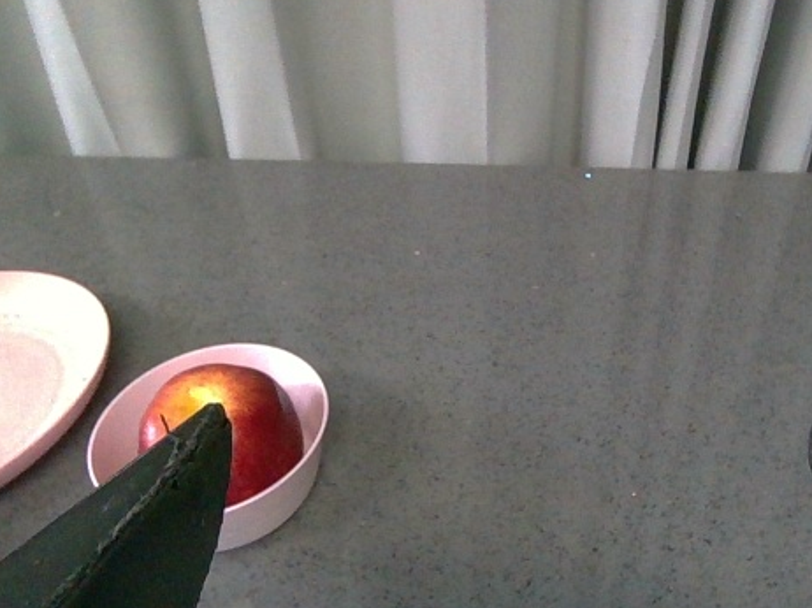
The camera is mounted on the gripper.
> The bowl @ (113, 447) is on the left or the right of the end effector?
It's left for the bowl @ (113, 447).
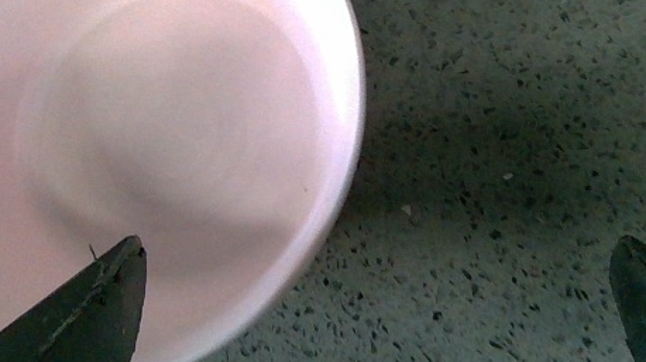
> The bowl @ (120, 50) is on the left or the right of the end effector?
It's left for the bowl @ (120, 50).
